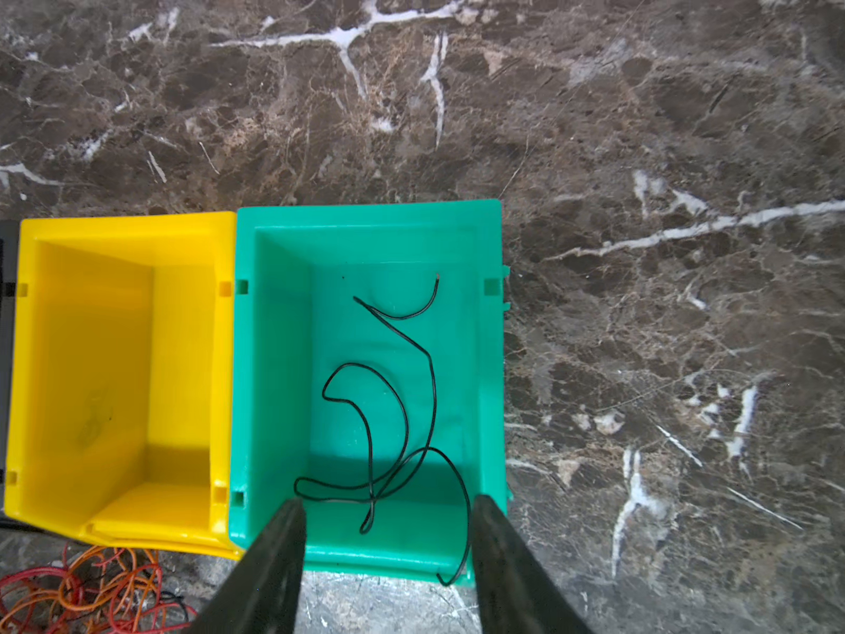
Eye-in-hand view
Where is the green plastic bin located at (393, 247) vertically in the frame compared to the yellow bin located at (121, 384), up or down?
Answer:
Up.
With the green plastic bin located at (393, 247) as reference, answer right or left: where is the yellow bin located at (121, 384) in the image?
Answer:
Left.
